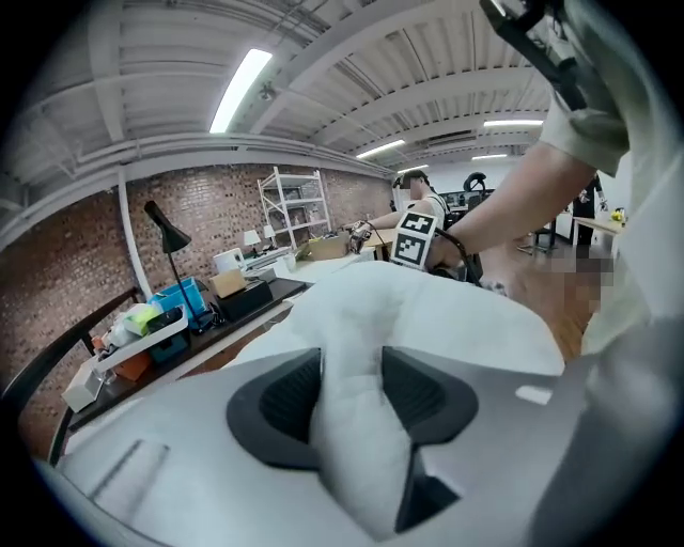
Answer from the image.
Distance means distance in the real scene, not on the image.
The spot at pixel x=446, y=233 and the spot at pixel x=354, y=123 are 3.2 m apart.
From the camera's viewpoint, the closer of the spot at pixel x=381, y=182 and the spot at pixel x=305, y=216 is the spot at pixel x=305, y=216.
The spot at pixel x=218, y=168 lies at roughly 1.9 m from the camera.
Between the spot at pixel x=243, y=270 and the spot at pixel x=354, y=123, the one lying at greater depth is the spot at pixel x=354, y=123.
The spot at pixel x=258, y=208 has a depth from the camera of 2.6 m.
